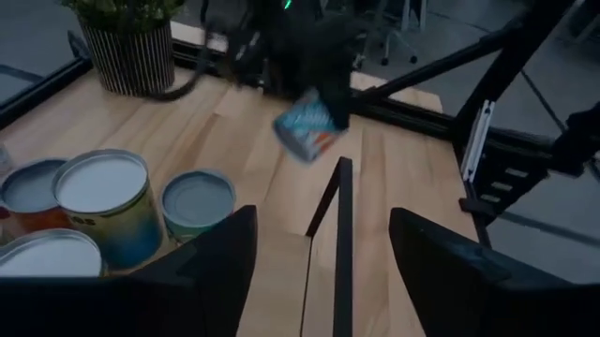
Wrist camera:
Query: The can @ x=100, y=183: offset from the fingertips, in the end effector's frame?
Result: Left 17.4 centimetres, then down 3.8 centimetres, then forward 12.9 centimetres
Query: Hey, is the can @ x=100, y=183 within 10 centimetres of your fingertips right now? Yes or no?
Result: No
